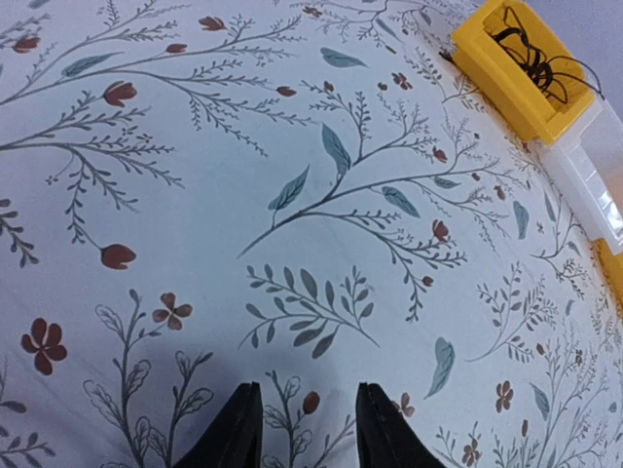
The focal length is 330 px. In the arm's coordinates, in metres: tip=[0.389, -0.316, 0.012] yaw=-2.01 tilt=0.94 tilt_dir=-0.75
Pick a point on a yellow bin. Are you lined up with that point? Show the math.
Yellow bin: pixel (535, 116)
Where the gripper would land if lowered vertically: (297, 395)
Offset right in the picture ≈ 0.183 m
Offset up in the picture ≈ 0.178 m
Picture right, in the arm's axes = (cos(yaw), sin(yaw)) = (cos(-2.01), sin(-2.01)) = (-0.425, -0.905)
Picture up, in the arm's axes = (-sin(yaw), cos(yaw)) = (0.905, -0.425)
Move = offset right × picture right + offset up × picture up = 0.183 × (-0.425, -0.905) + 0.178 × (0.905, -0.425) = (0.083, -0.241) m
New position = tip + move = (0.389, -0.316) + (0.083, -0.241) = (0.472, -0.557) m
Length of the move = √(0.083² + (-0.241)²) = 0.255 m
Lined up (within 0.02 m)? 0.255 ≥ 0.02, so no
